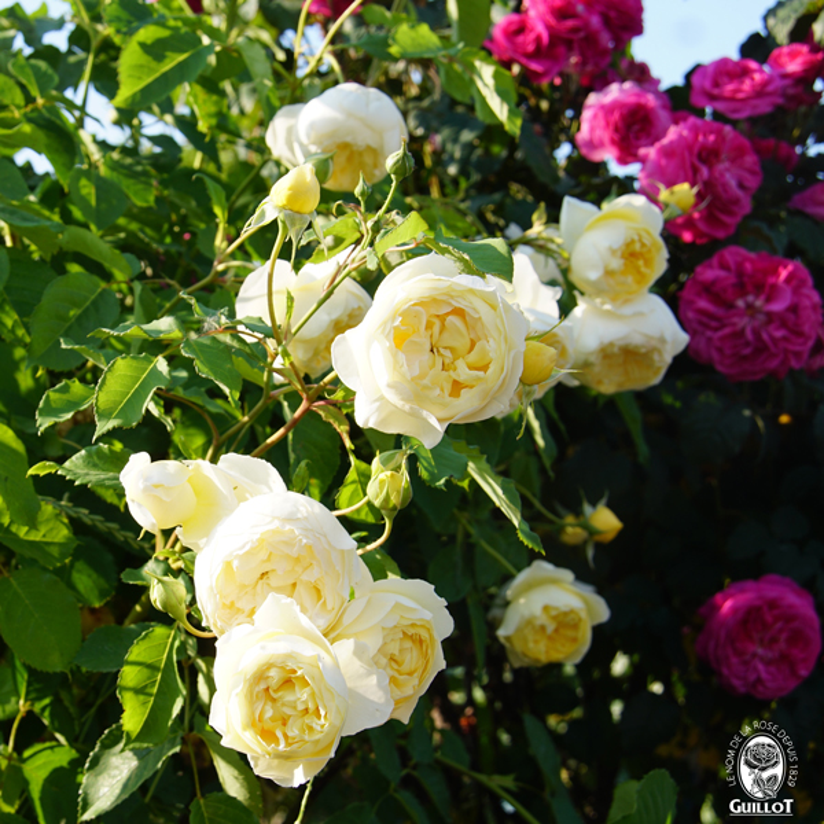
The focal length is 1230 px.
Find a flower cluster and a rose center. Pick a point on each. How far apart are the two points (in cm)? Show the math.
Flower cluster: at (289, 613), depth ~ 51.2 cm
Rose center: at (442, 348), depth ~ 54.6 cm
Difference across the image ~ 13.0 cm
Depth difference = 54.6 - 51.2 = 3.4 cm
Distance = sqrt(difference across the image**2 + depth difference**2) = sqrt(13.0**2 + 3.4**2) = 13.4 cm
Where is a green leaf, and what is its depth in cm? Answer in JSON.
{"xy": [150, 687], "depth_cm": 57.6}
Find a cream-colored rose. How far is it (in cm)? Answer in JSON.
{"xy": [431, 350], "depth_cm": 54.6}
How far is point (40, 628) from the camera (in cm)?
66.5
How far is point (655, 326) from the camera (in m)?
0.826
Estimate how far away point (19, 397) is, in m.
0.715
